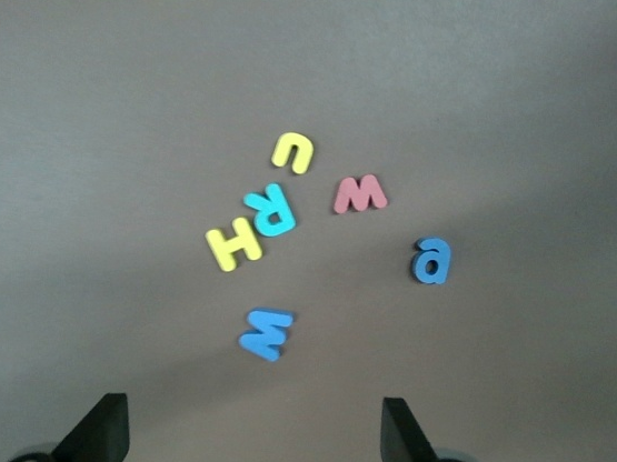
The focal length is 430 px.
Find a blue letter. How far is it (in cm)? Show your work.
Position in the image: (430, 262)
Opposite edges: (427, 283), (436, 238)
Span in pixels = √((436 − 427)² + (283 − 238)²) = 46 px
Physical span ≈ 3.3 cm
Distance from the camera = focal length × physical span / span in pixels = 430 × 3.3 / 46 = 30.8 cm
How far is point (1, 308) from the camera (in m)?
0.313
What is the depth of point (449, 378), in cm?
33.6
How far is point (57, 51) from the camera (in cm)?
27.3
